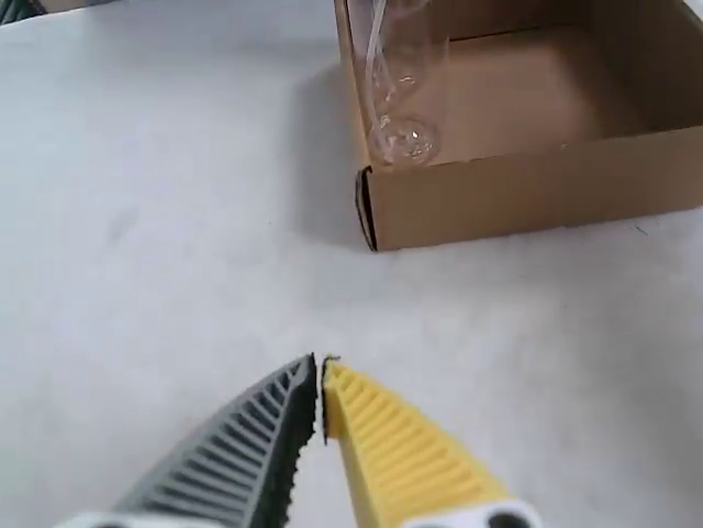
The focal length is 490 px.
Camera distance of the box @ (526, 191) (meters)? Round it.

Depth: 0.25m.

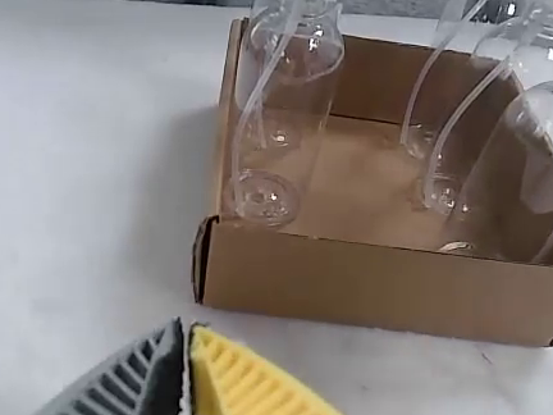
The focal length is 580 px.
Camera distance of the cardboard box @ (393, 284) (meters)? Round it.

Depth: 0.26m.

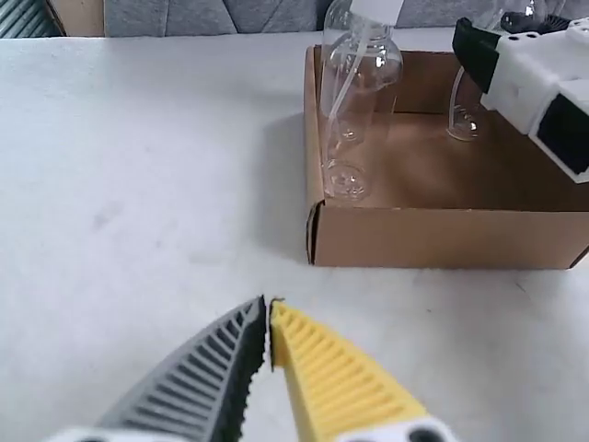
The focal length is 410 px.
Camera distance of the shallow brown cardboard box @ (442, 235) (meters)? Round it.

Depth: 0.26m.

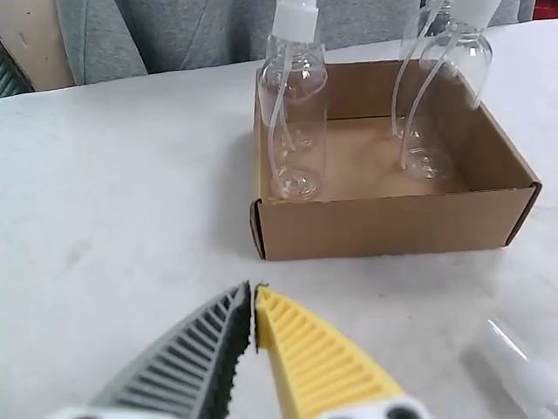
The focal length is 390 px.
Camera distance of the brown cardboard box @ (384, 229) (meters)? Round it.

Depth: 0.26m.

